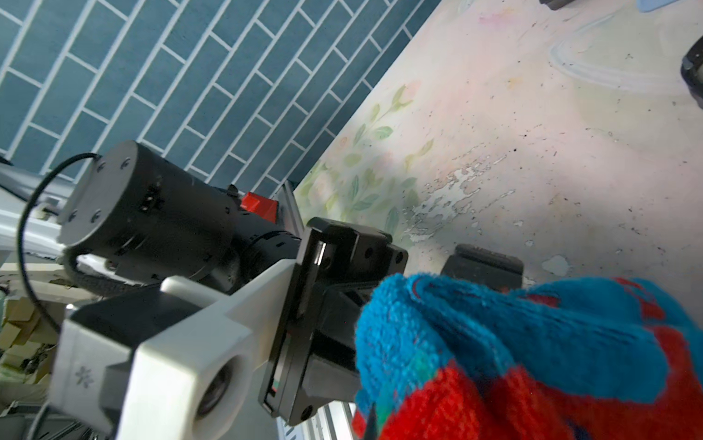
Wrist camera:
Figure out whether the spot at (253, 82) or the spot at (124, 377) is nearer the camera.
the spot at (124, 377)
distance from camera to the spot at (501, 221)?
approx. 30.9 cm
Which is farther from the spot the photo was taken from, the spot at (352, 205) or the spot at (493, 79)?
the spot at (352, 205)
